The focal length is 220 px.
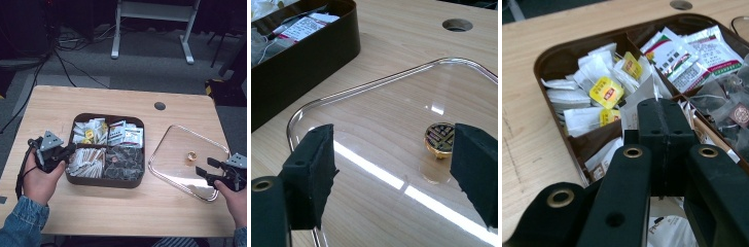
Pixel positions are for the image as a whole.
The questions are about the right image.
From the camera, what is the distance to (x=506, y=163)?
24.2 centimetres

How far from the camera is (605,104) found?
0.240m

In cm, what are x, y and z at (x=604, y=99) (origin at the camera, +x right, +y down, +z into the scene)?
(-2.2, -2.6, 24.1)

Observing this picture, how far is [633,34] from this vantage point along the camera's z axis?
0.299 m

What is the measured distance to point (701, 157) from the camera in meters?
0.074

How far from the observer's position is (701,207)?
0.250 ft

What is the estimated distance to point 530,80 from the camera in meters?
0.320

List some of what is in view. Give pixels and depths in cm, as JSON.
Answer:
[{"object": "white sachets", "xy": [665, 227], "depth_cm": 16.5}]

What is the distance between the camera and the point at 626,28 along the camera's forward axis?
0.968ft

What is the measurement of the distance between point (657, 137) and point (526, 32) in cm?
39.5

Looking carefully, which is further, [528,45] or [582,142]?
[528,45]

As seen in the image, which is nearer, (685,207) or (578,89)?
(685,207)

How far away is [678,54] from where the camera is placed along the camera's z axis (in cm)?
27.6

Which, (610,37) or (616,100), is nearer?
(616,100)

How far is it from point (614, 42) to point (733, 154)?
20.1cm

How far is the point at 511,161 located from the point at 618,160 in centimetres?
20.9

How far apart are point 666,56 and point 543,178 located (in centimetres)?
20.2

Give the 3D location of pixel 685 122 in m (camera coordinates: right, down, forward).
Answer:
(0.026, 0.000, 0.094)
